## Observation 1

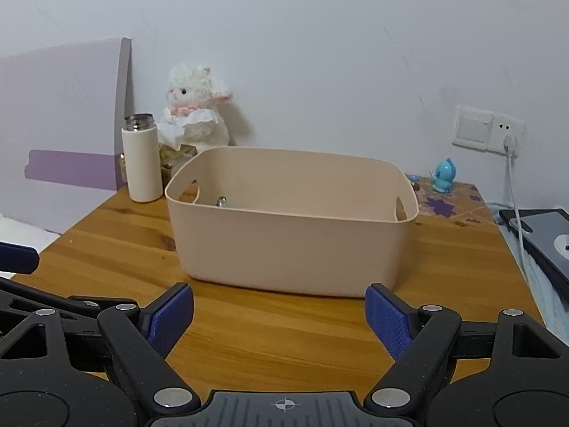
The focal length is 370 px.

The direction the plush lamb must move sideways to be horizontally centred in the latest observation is right.
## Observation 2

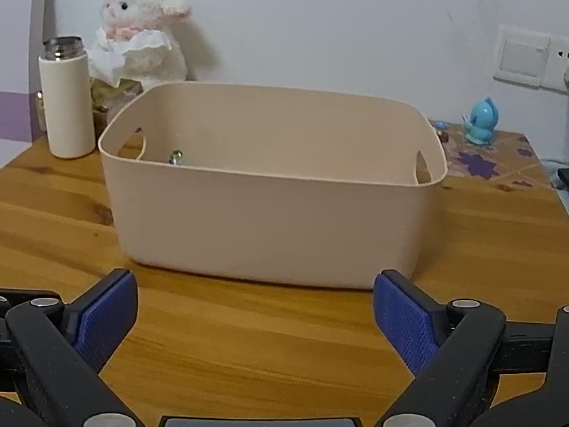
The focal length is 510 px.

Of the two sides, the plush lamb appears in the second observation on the left.
